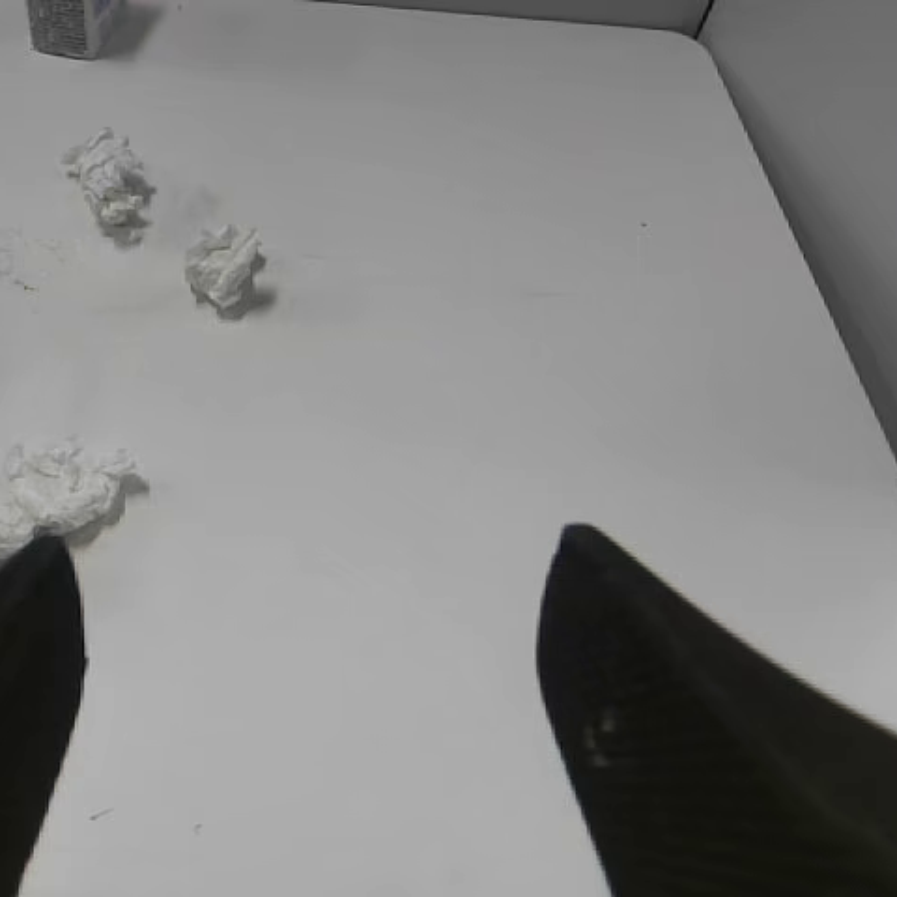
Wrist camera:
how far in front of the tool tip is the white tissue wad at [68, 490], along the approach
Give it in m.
0.22
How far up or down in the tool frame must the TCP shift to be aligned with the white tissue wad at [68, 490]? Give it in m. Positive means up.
-0.11
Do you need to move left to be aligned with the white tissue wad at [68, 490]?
yes
